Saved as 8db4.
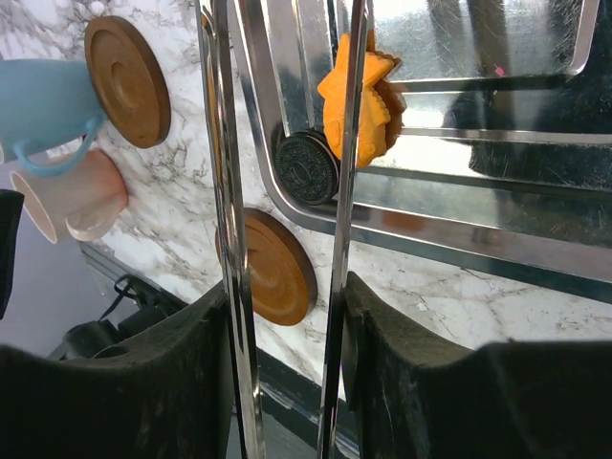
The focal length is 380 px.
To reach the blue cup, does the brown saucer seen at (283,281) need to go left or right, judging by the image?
Left
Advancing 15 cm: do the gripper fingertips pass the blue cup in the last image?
Nope
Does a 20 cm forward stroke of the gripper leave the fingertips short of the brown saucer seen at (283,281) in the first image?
Nope
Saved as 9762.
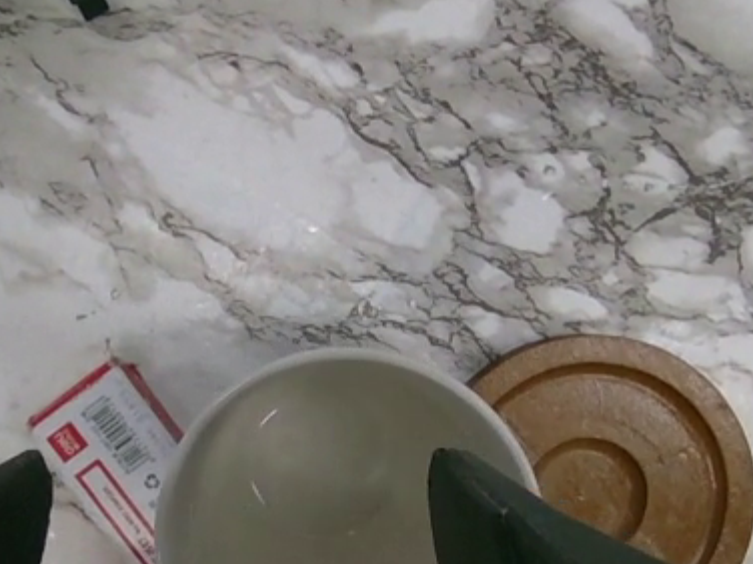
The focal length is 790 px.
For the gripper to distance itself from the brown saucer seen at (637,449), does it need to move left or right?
Left
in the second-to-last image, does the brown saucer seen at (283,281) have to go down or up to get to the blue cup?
Up
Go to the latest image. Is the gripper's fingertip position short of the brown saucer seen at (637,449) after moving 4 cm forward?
Yep
